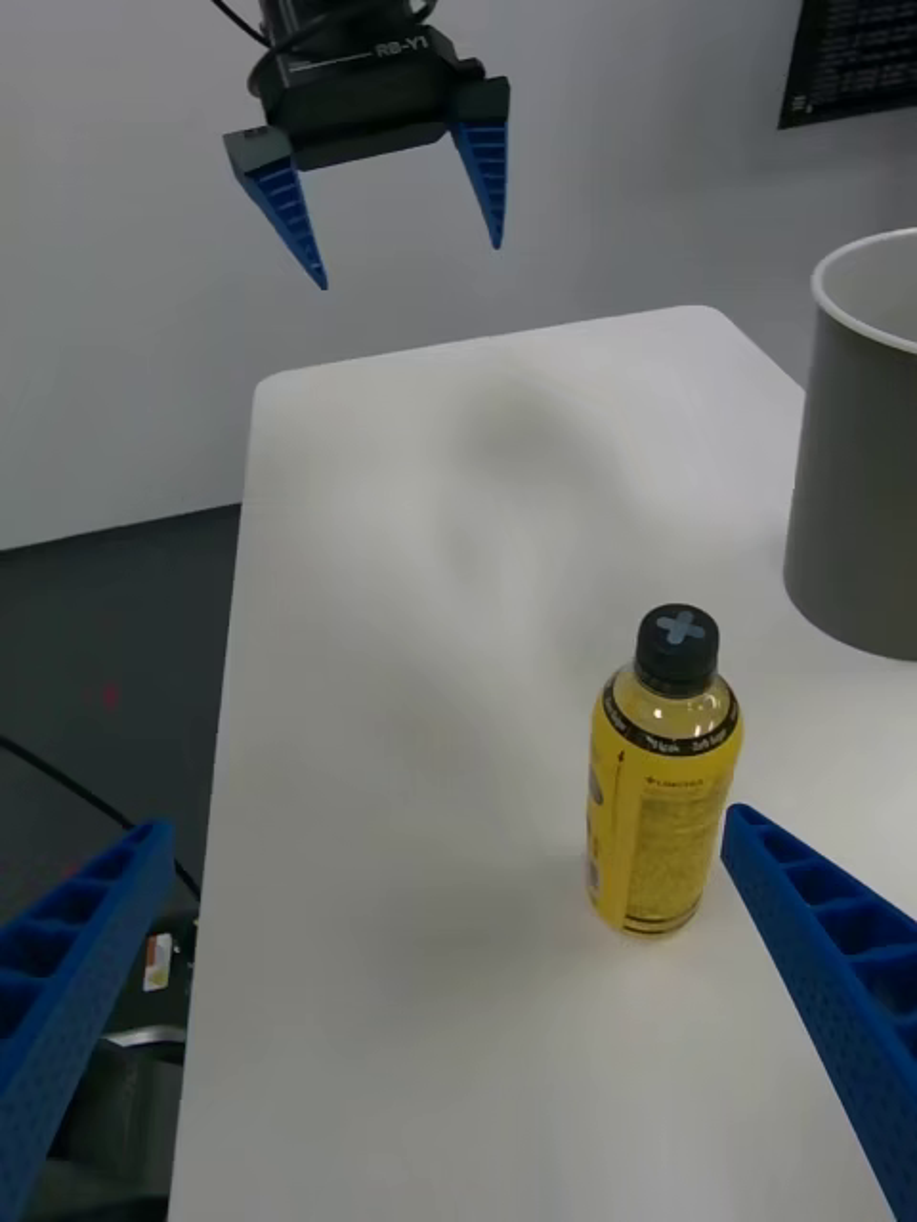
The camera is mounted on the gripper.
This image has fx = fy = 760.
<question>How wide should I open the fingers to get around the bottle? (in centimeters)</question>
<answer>5.7 cm</answer>
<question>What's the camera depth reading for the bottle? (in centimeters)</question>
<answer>29.4 cm</answer>
